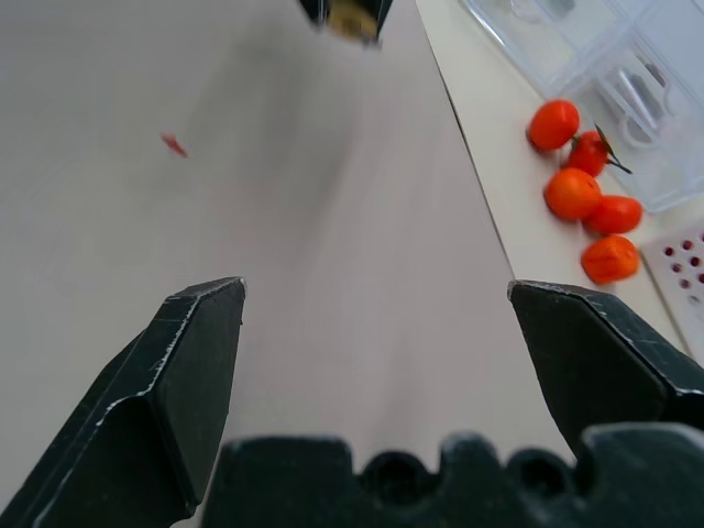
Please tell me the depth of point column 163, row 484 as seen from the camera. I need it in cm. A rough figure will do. 6 centimeters.
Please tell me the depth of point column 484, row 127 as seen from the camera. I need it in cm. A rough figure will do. 36 centimeters.
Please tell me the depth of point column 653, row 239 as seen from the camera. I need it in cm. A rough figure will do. 39 centimeters.
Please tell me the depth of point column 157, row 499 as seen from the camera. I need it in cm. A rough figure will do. 6 centimeters.
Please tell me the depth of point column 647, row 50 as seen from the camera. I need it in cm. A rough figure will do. 35 centimeters.
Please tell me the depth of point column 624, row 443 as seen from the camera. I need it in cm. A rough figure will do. 5 centimeters.
